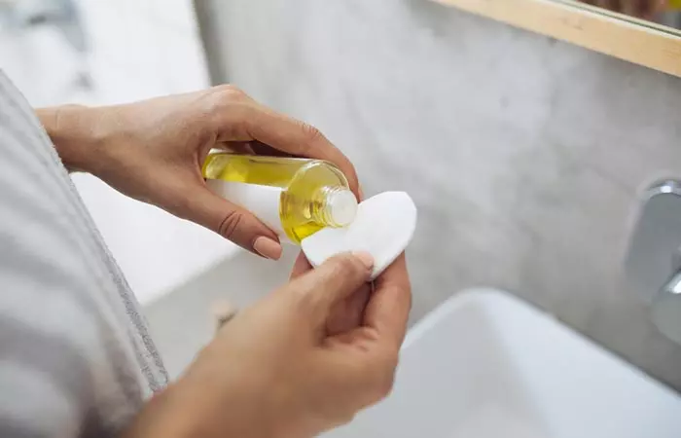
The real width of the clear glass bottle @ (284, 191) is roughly 1.6 inches.
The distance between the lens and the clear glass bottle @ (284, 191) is 20.8 inches.
